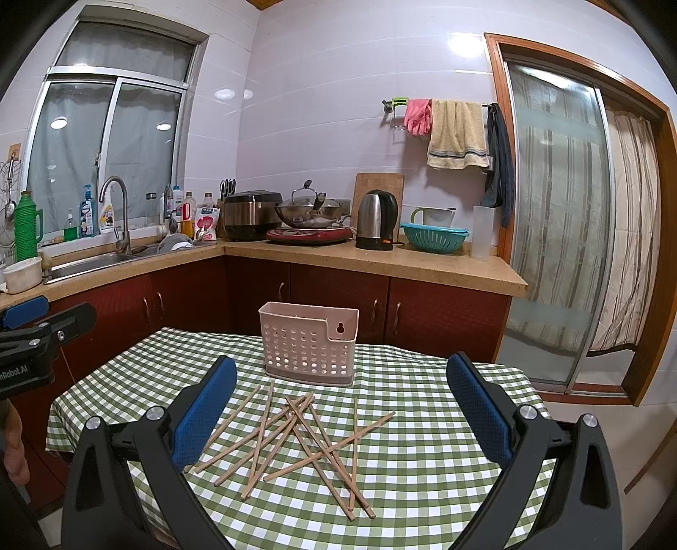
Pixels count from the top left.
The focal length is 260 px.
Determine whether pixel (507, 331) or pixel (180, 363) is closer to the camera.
pixel (180, 363)
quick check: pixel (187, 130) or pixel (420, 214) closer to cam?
pixel (420, 214)
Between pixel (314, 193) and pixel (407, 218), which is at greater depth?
pixel (407, 218)
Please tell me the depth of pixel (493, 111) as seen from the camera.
0.85 m
